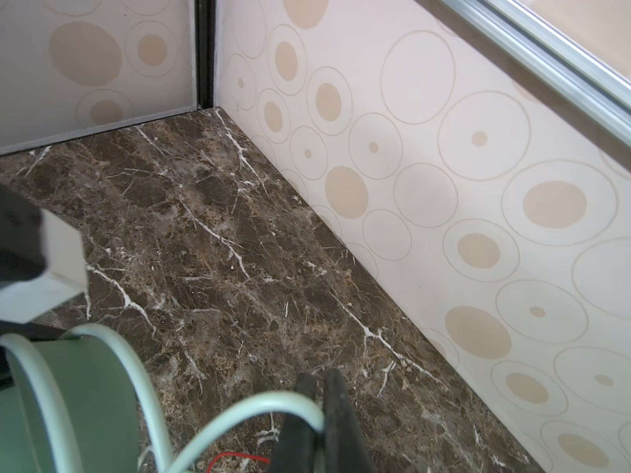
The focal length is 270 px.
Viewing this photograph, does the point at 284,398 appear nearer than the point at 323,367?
Yes

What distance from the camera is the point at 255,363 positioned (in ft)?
1.353

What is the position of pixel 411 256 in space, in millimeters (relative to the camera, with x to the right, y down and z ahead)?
(179, 35, 490)

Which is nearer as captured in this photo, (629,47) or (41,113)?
(629,47)

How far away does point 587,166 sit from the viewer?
0.275 metres

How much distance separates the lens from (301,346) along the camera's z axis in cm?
44.8

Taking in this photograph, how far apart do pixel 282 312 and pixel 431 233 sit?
0.283 m

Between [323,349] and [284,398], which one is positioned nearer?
[284,398]

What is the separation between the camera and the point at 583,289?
1.074 ft

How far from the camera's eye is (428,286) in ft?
1.615

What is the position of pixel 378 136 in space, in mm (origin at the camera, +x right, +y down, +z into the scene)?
(102, -151, 427)

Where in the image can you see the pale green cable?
[254, 405]

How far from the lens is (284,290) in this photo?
0.486 metres

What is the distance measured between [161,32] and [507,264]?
734 mm

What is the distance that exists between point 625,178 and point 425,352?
1.266 feet

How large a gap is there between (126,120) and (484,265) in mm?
769

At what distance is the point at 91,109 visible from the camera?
540mm

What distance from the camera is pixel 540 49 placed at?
9.33 inches

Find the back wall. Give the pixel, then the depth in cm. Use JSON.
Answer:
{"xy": [475, 205], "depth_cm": 37.2}
